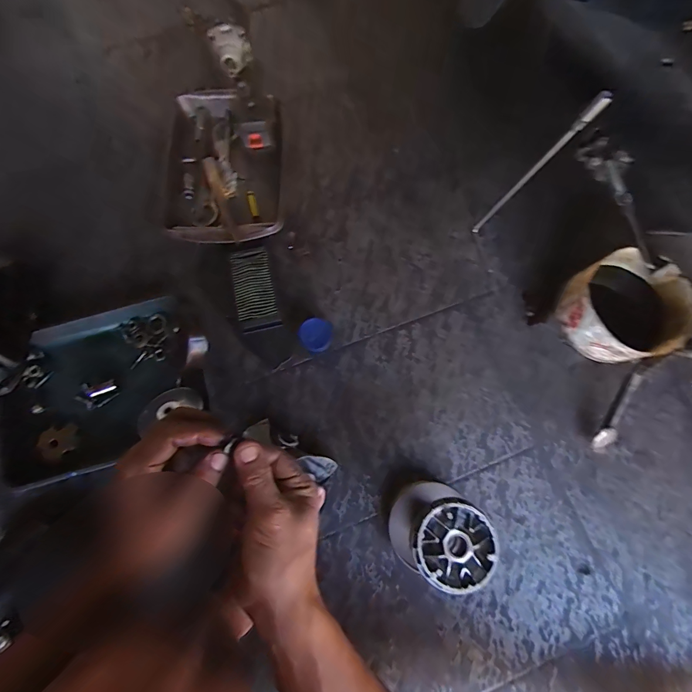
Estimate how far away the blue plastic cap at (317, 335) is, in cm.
66.6
